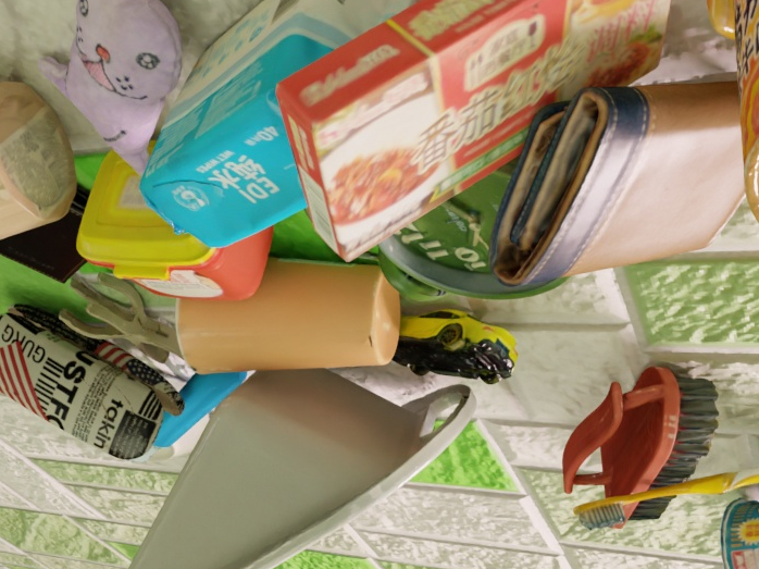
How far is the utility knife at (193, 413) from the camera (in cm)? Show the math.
Edge pixels: (224, 373), (138, 462)
Physical size parallel to the image plane ≈ 10.1 cm
Apparent size = √((224 - 138)² + (462 - 373)²) = 124 px
Focal length ≈ 1000 px
Depth = focal length × physical size / apparent size = 1000 × 10.1 / 124 = 81.5 cm
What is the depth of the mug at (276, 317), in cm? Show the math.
Edge pixels: (176, 319), (401, 310)
Physical size parallel to the image plane ≈ 13.8 cm
Apparent size = √((401 - 176)² + (319 - 310)²) = 225 px
Depth = focal length × physical size / apparent size = 1000 × 13.8 / 225 = 61.3 cm
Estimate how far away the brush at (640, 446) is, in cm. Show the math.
Edge pixels: (703, 378), (586, 526)
Physical size parallel to the image plane ≈ 11.8 cm
Apparent size = √((703 - 586)² + (526 - 378)²) = 189 px
Depth = focal length × physical size / apparent size = 1000 × 11.8 / 189 = 62.4 cm
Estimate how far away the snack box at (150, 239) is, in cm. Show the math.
Edge pixels: (86, 203), (260, 284)
Physical size parallel to the image plane ≈ 10.7 cm
Apparent size = √((260 - 86)² + (284 - 203)²) = 192 px
Depth = focal length × physical size / apparent size = 1000 × 10.7 / 192 = 55.7 cm
